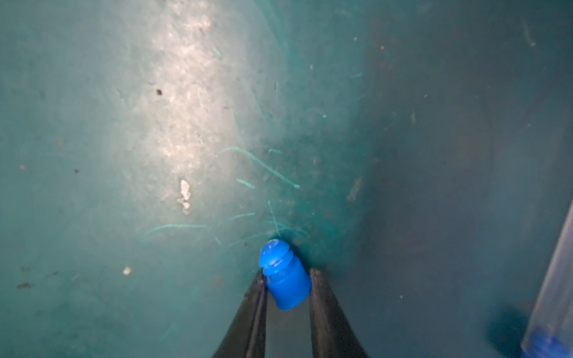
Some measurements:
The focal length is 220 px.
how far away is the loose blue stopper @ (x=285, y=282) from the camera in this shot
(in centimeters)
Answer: 9
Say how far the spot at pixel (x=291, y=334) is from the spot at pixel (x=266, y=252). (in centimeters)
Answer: 4
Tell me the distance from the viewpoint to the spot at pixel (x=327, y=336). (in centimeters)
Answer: 7
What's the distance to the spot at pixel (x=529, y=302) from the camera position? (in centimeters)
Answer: 11
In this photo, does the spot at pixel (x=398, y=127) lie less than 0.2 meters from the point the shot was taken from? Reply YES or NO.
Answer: YES.
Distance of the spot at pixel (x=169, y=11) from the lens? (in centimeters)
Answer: 8
